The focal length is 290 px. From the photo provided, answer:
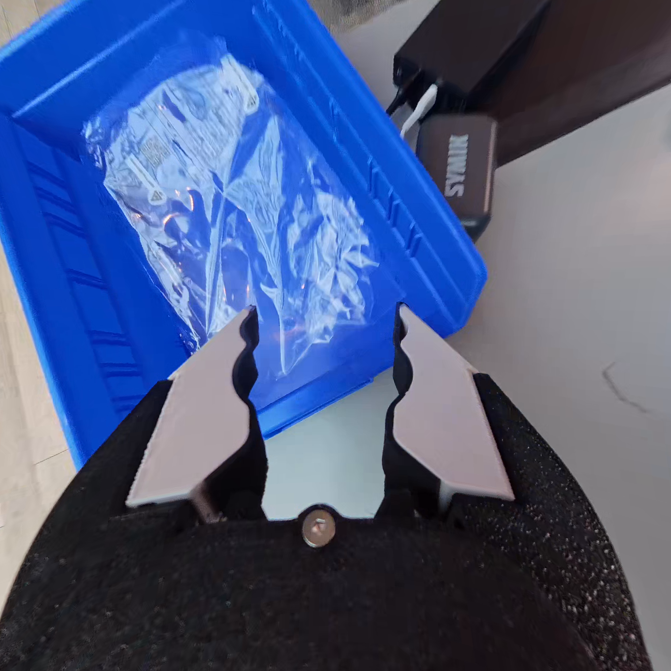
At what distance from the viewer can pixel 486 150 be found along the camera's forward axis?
176 millimetres

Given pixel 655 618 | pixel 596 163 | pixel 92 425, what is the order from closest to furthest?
1. pixel 92 425
2. pixel 655 618
3. pixel 596 163

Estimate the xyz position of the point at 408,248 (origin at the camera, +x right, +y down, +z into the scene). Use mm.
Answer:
(44, -53, 180)

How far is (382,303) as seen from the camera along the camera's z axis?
22.0 cm

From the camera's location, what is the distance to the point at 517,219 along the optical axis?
0.747 feet

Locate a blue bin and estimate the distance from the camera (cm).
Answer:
(430, 201), 13.5 cm

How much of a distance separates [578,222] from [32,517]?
5.287ft

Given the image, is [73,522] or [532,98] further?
[532,98]

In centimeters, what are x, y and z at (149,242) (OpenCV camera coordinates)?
(-15.1, -7.5, 23.8)

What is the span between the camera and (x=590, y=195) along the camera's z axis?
22.1 cm

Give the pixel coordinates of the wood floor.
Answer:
(10,368)

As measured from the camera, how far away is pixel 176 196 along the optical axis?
0.23 meters

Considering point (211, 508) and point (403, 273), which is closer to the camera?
point (211, 508)

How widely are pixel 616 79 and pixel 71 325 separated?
1.379 ft

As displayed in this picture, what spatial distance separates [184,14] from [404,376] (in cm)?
29.5

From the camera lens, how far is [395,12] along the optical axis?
0.868 ft

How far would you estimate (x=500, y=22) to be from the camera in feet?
0.72

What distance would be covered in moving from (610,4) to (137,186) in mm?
400

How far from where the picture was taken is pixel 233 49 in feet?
0.79
